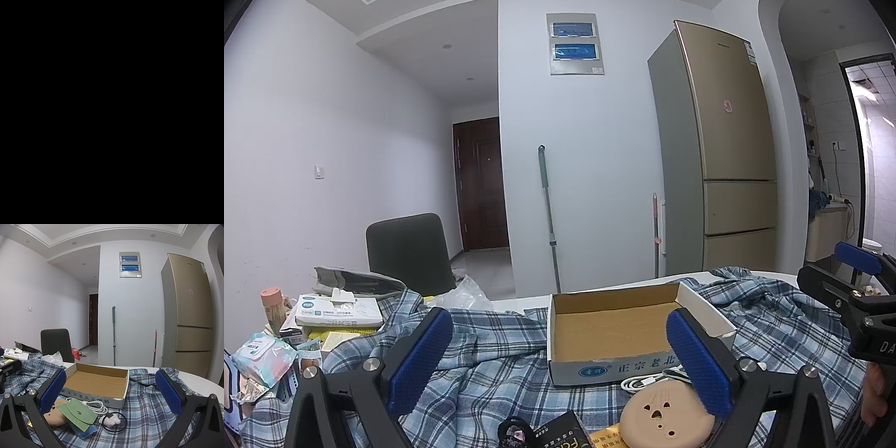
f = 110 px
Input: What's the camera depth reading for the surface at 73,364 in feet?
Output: Approx. 1.4 feet.
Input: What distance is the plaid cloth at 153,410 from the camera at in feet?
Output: Approx. 0.7 feet.
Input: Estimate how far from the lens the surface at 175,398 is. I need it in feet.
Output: Approx. 0.2 feet.
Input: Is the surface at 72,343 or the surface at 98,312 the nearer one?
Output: The surface at 98,312.
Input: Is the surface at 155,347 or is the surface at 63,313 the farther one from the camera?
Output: The surface at 63,313.
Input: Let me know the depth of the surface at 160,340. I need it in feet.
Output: Approx. 4.5 feet.
